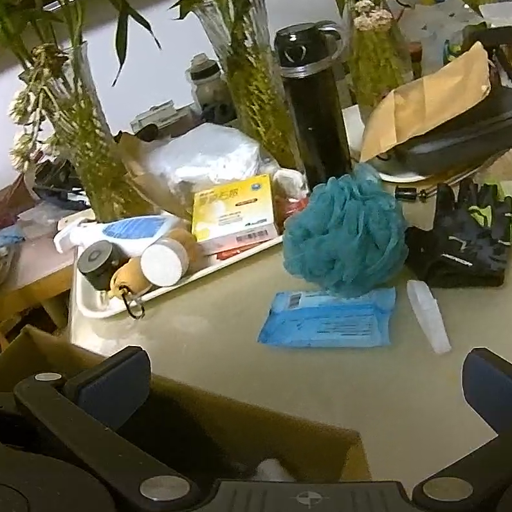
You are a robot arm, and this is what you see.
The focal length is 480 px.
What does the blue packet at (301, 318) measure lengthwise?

126 mm

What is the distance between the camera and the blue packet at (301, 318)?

476 mm

